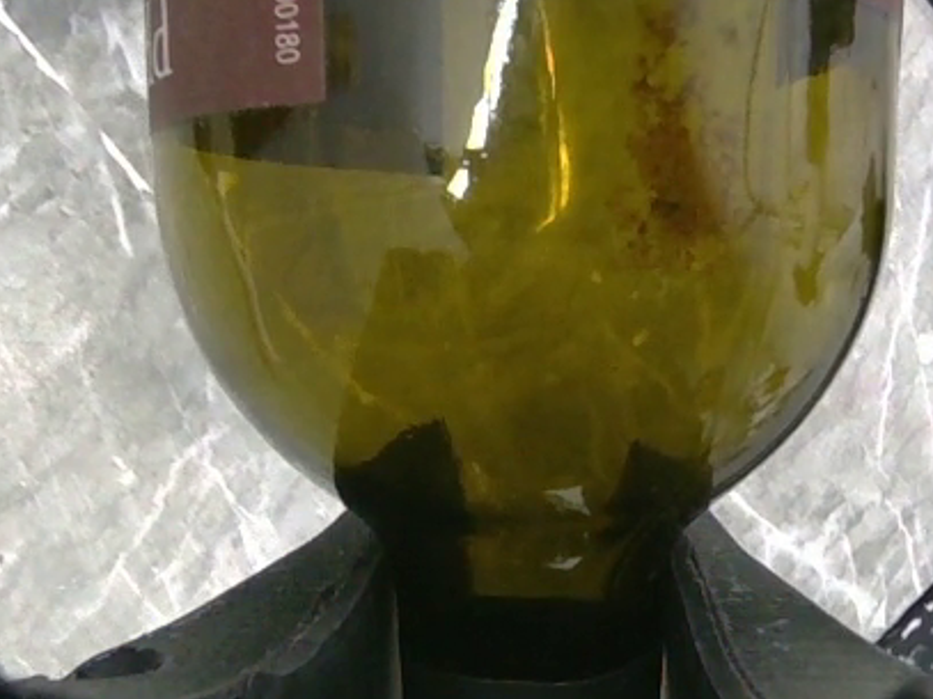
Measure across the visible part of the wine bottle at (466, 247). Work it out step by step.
Actual span ≈ 6.6 cm
Endpoints: (166, 247), (881, 247)
Span in the image = 881 - 166 = 715 px
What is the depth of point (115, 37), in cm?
24.5
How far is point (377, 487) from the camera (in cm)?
8.7
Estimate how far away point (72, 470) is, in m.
0.249
